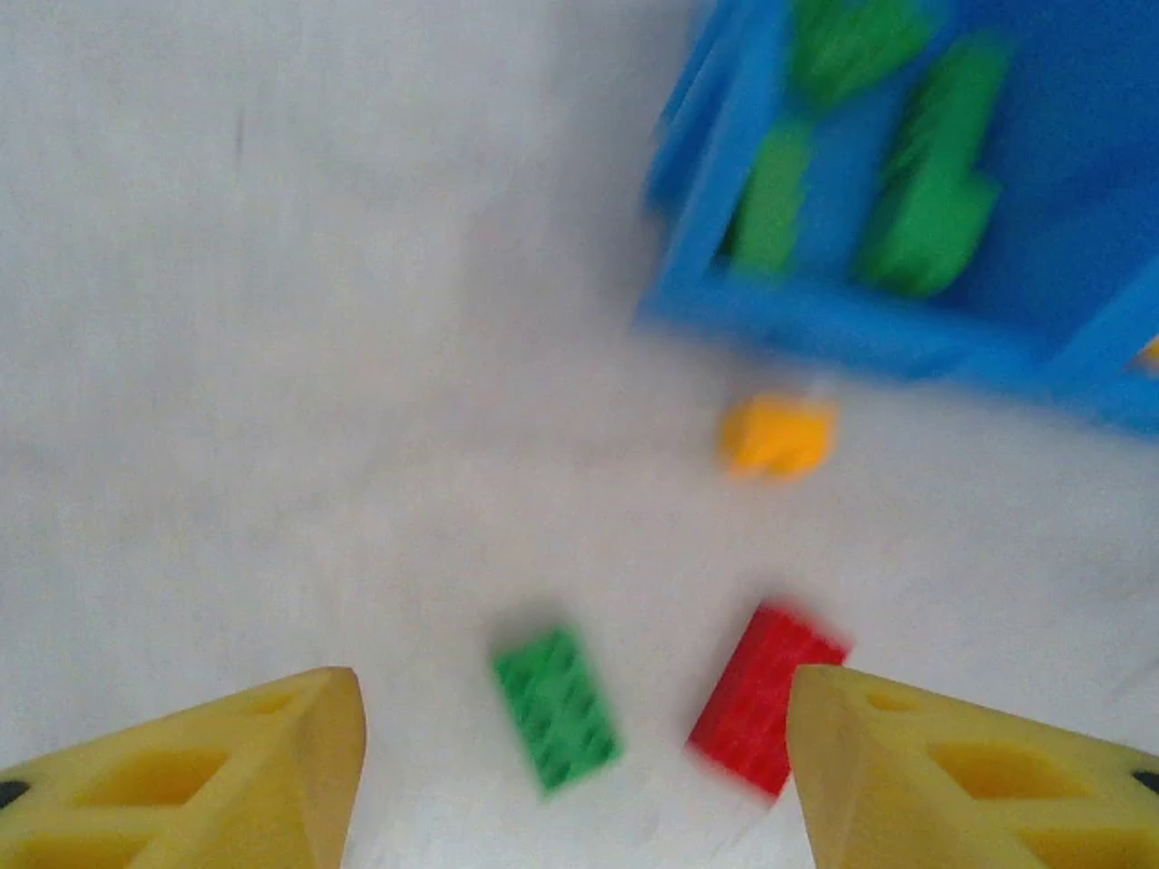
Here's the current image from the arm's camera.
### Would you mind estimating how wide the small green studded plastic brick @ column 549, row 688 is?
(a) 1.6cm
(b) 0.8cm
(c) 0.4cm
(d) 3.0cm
d

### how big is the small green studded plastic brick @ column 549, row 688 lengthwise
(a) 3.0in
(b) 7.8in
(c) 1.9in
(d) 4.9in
c

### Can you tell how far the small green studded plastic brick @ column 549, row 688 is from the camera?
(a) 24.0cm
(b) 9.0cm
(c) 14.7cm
a

